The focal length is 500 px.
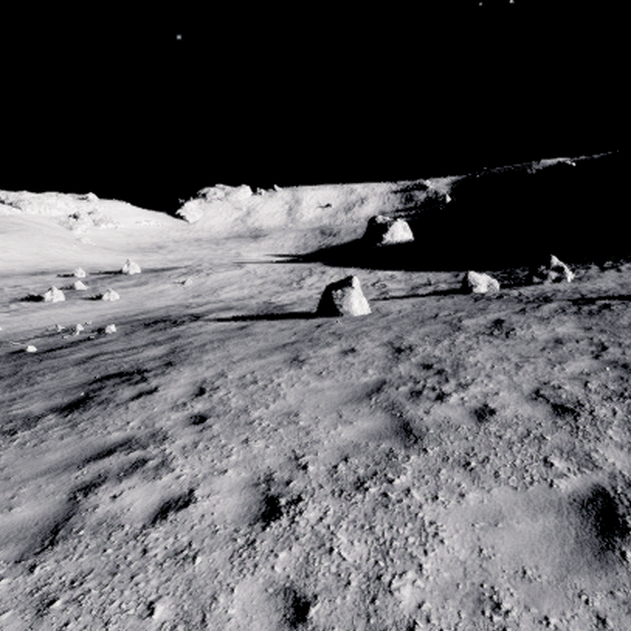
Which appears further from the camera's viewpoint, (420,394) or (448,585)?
(420,394)

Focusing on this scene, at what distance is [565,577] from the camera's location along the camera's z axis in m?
4.06

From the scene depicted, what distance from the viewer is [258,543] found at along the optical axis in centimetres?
475

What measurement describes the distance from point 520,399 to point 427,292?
15786 millimetres

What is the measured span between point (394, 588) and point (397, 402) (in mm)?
3750

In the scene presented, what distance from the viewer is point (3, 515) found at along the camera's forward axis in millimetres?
5539

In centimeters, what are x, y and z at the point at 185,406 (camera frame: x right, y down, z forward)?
(-213, 145, 834)

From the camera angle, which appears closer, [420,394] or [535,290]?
[420,394]

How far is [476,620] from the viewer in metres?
3.77

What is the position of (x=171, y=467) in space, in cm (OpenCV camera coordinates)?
(-176, 182, 631)

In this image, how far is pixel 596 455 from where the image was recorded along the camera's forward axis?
5.63m

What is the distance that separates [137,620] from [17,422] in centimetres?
561

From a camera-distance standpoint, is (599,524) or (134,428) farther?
(134,428)

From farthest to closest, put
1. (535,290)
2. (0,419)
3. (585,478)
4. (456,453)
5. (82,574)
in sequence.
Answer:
(535,290)
(0,419)
(456,453)
(585,478)
(82,574)

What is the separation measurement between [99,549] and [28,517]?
120cm

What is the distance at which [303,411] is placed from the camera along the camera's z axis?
7.73 meters

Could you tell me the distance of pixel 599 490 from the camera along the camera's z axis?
5029mm

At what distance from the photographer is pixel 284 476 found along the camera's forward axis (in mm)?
5881

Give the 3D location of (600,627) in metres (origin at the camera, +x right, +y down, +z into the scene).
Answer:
(1.93, 2.08, 3.62)

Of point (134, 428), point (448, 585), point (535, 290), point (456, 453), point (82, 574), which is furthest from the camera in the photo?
point (535, 290)

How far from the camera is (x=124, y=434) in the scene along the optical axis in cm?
740

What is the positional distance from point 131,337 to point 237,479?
445 inches

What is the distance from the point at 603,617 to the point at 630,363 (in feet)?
18.7
